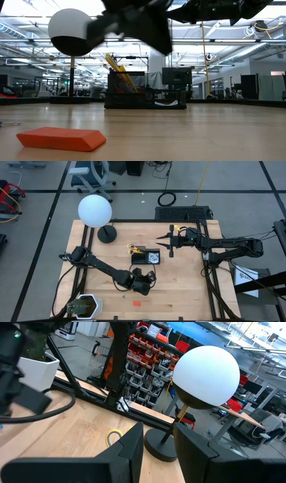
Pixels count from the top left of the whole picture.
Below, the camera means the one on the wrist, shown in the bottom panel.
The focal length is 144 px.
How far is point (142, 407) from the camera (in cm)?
79.6
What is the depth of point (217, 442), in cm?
288.0
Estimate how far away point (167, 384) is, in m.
2.424
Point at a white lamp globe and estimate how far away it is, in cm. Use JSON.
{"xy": [205, 375], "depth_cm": 39.7}
